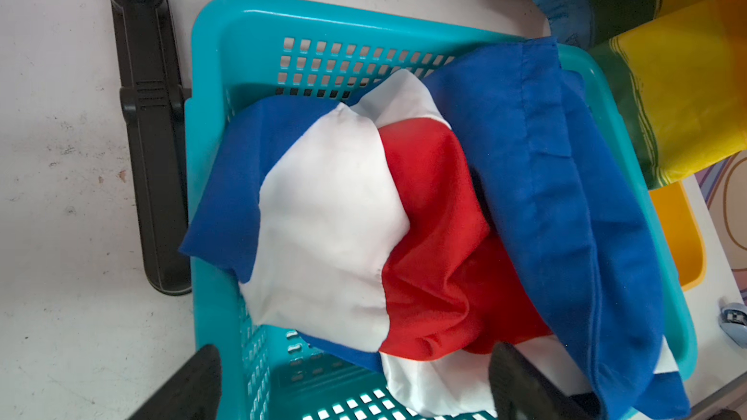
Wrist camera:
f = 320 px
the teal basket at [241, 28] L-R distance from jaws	Left: 0.065 m.
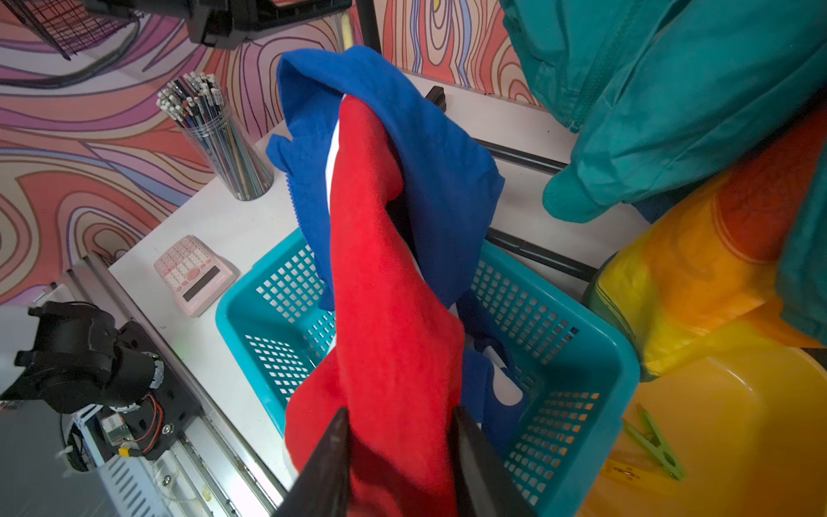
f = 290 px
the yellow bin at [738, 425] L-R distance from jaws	Right: 0.346 m.
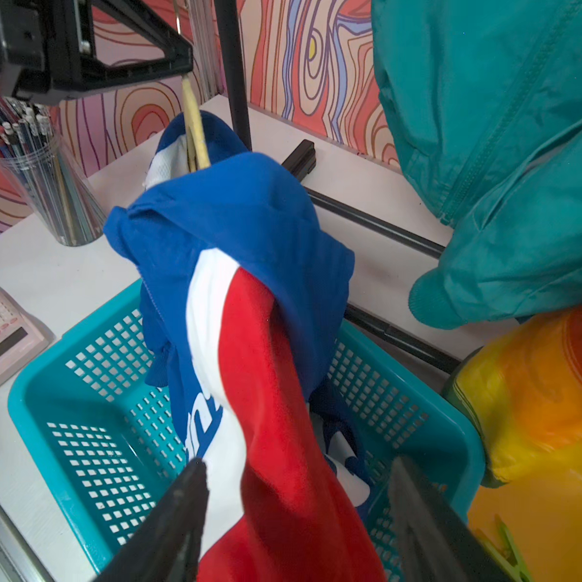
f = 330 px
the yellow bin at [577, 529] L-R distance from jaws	Right: 0.280 m.
